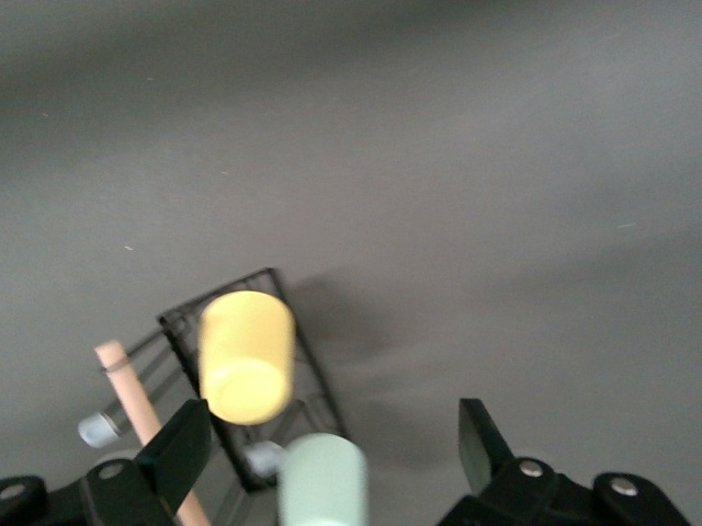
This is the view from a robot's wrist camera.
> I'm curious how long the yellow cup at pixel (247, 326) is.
0.105 m
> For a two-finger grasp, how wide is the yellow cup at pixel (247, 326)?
0.066 m
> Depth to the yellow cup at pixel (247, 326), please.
0.315 m
